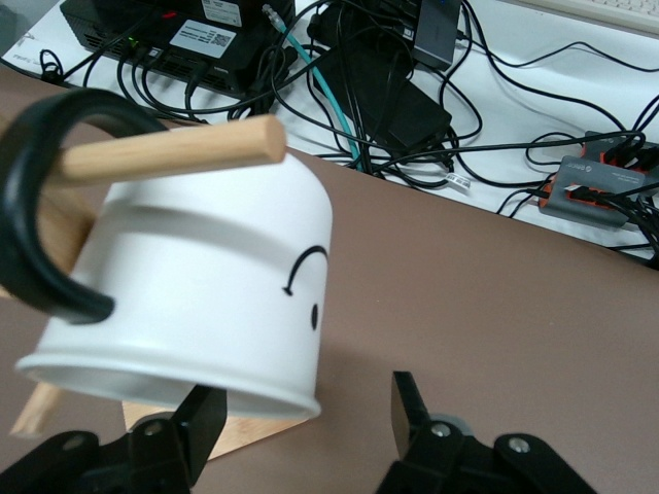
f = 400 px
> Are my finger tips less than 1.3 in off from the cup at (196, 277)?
No
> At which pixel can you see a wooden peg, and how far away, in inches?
(174, 150), 3 in
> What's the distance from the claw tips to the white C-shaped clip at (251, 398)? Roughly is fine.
I'd need a view that shows the white C-shaped clip, and this one doesn't.
